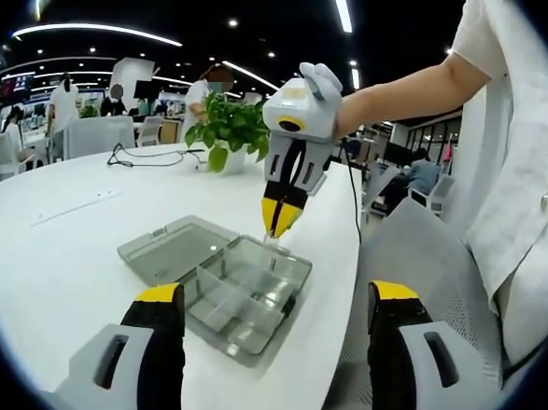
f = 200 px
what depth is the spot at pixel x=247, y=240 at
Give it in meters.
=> 0.292
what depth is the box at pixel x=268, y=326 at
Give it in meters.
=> 0.200
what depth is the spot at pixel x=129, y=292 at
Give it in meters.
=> 0.184
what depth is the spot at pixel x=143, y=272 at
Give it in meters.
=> 0.193
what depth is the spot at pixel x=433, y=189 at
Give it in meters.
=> 1.698
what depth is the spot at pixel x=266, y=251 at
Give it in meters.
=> 0.284
